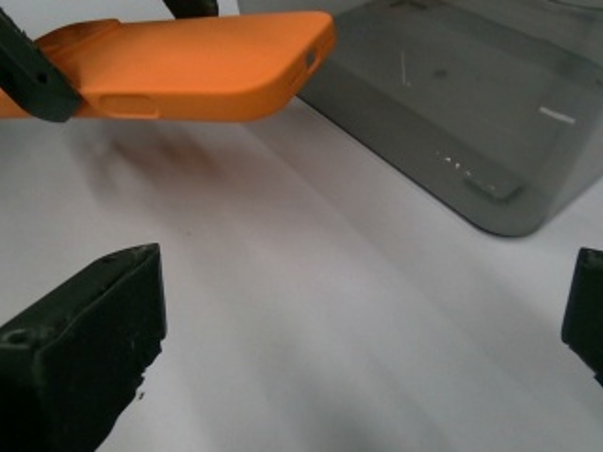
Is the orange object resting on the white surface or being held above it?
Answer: Held above it
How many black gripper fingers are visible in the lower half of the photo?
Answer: Two fingers
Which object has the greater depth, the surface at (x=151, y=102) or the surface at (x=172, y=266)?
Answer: surface at (x=172, y=266)
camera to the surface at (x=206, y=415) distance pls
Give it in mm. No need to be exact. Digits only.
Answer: 145
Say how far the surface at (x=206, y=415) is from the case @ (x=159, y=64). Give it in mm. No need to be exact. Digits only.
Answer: 125
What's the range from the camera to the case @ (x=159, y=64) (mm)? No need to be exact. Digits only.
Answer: 147
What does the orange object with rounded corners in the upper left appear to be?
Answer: It appears to be a phone case, possibly with a phone inside.
